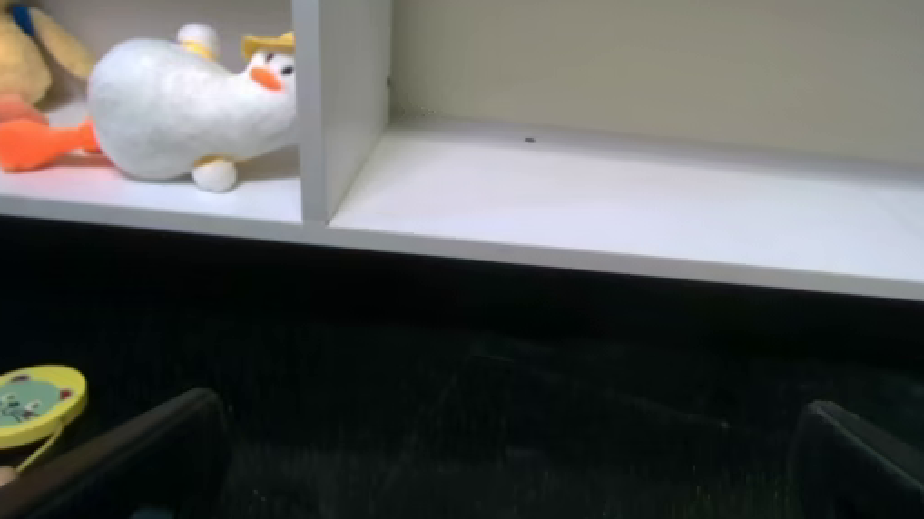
For a robot that picked up the white plush duck at (x=187, y=106), which way would it carry it to reach the yellow rattle drum at (x=6, y=403), left or right in the frame?
Left
Which vertical direction in the frame gets the yellow rattle drum at (x=6, y=403) over to the white plush duck at (x=187, y=106)?
Up
